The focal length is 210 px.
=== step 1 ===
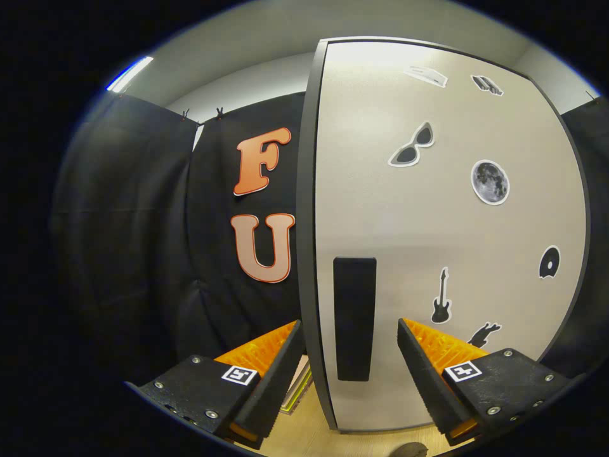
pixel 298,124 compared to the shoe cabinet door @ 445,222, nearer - The shoe cabinet door @ 445,222
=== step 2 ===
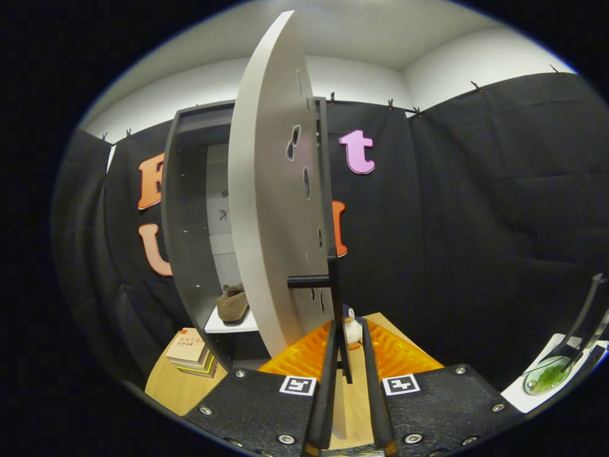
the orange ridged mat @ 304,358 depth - 9 cm
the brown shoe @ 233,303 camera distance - 44 cm
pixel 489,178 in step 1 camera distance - 12 cm
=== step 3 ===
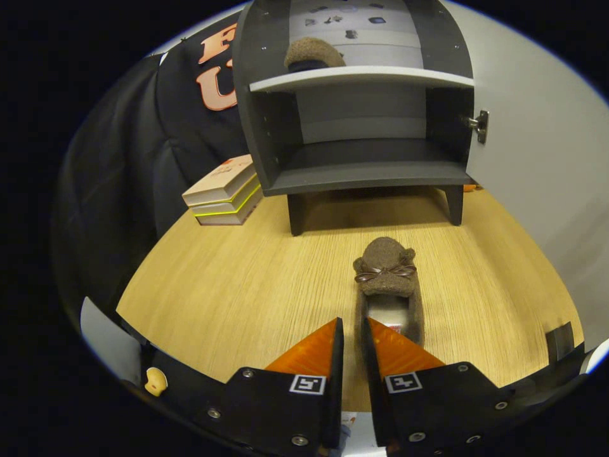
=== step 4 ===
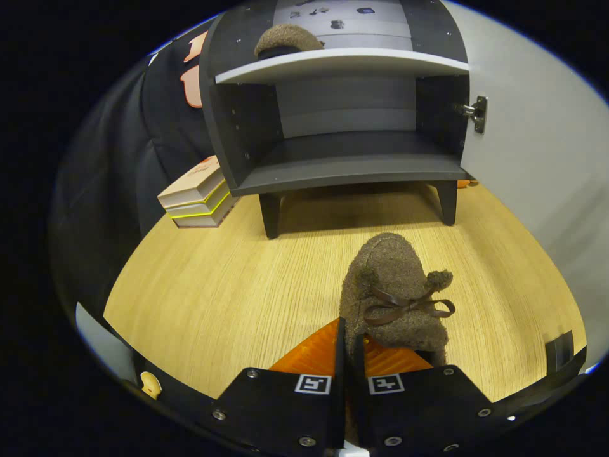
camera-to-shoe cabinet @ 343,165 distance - 27 cm
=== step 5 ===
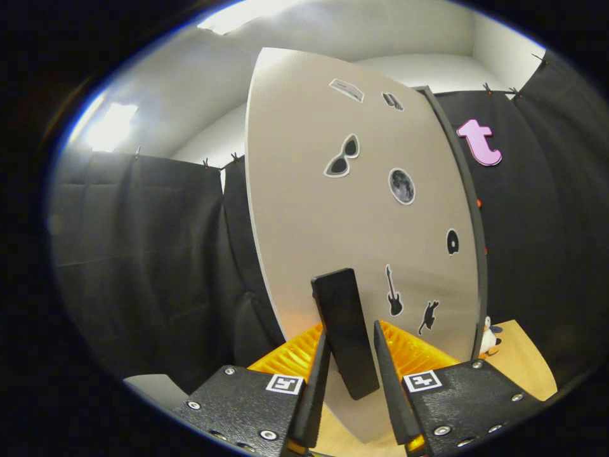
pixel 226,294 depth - 118 cm
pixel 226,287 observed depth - 121 cm
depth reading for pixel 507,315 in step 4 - 13 cm
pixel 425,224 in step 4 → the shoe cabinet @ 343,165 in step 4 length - 18 cm
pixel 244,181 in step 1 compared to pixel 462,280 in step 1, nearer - Pixel 462,280 in step 1
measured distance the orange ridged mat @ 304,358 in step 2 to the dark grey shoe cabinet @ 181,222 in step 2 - 49 cm
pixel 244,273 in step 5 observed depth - 130 cm
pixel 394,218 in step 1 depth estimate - 15 cm
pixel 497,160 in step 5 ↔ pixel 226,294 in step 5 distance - 172 cm
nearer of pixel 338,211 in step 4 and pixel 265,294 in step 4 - Pixel 265,294 in step 4
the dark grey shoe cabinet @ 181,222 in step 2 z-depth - 45 cm
